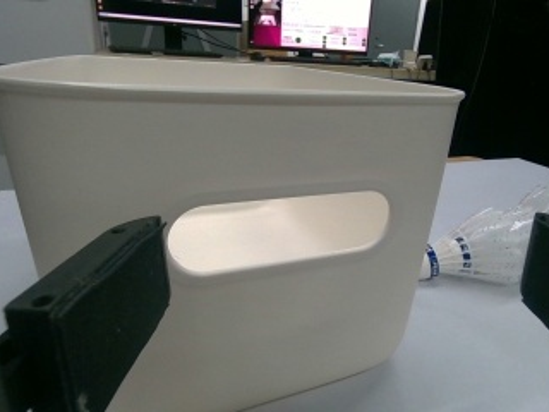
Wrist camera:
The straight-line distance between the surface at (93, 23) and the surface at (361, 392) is 1434 millimetres.
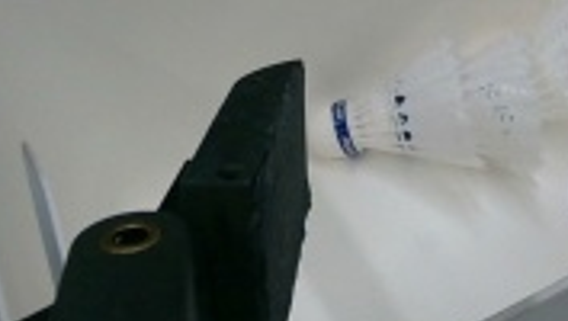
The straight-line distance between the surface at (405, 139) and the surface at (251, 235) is 240 millimetres.
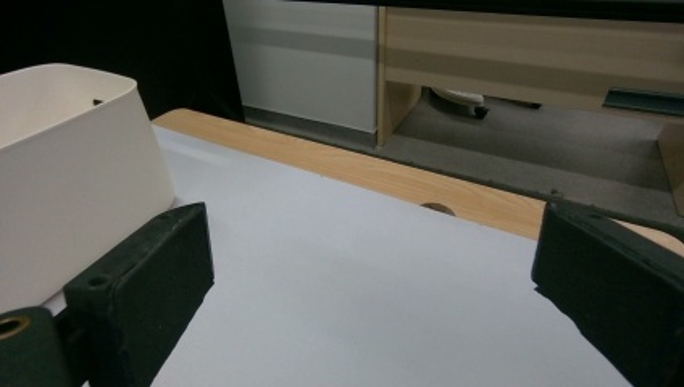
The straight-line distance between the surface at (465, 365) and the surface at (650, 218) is 1394 millimetres.
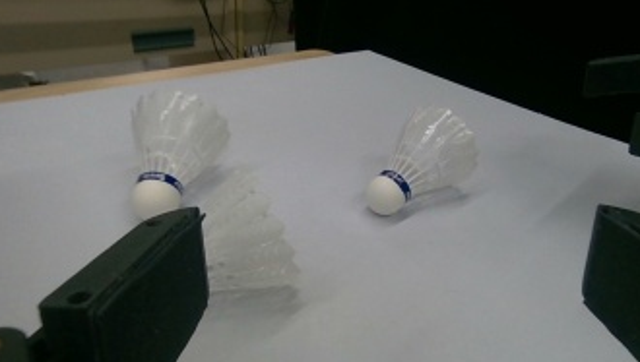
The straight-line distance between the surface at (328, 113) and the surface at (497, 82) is 797 millimetres.
